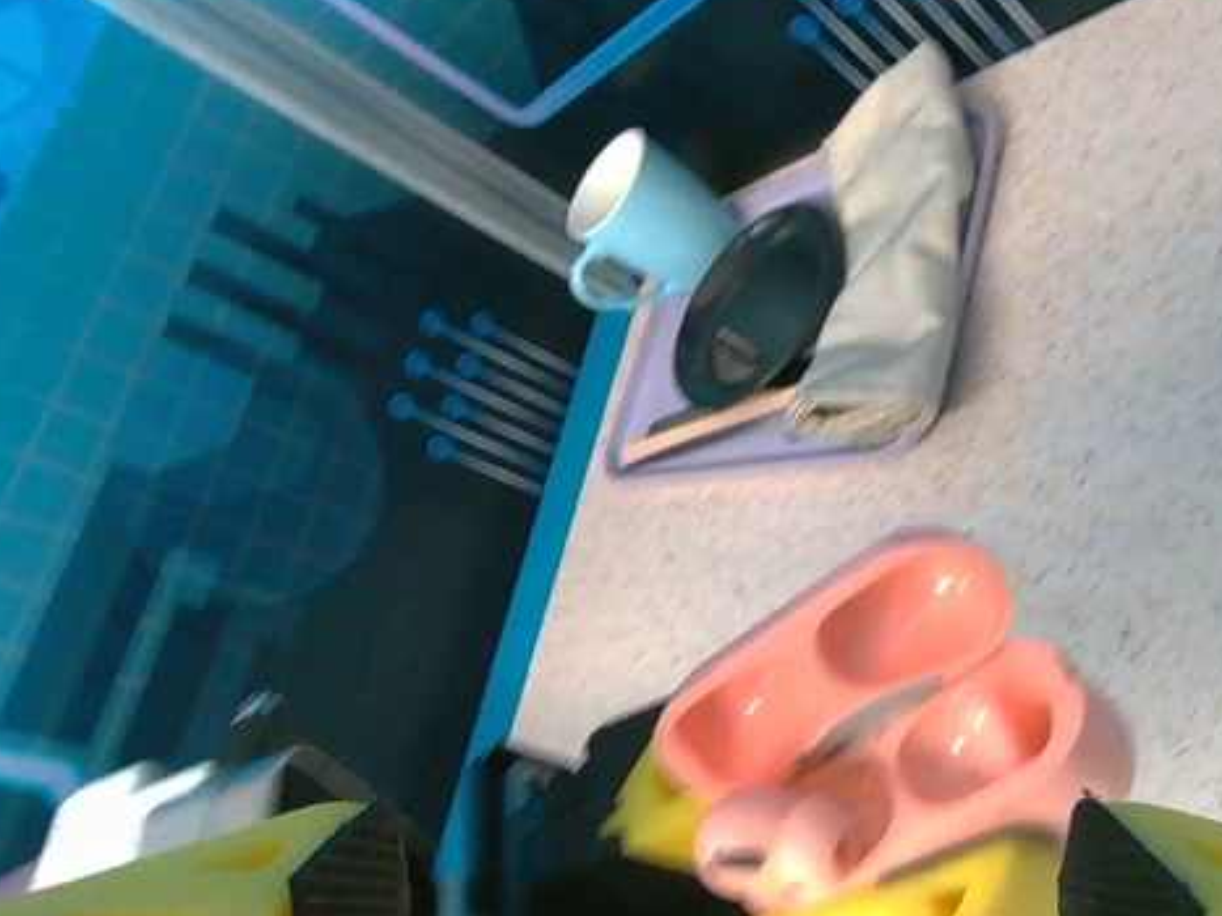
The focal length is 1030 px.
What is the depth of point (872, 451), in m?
0.541
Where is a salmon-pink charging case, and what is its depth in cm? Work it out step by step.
Location: (993, 739)
Edges: (697, 860), (1043, 644)
Apparent size = sqrt((1043 - 697)^2 + (860 - 644)^2) = 408 px
Physical size: about 5.9 cm
Depth = focal length * physical size / apparent size = 1030 * 5.9 / 408 = 14.9 cm
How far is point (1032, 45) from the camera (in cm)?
58.7
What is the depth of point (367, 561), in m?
0.759
